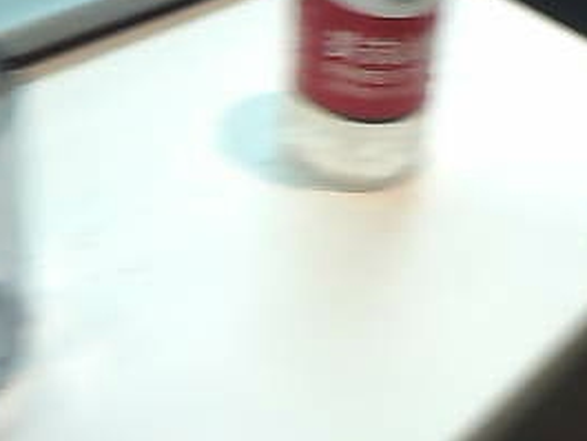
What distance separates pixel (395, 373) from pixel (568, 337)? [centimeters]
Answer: It comes to 7.0cm.
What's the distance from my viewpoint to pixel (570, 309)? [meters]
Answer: Close to 0.377m.
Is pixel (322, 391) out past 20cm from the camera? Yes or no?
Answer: yes
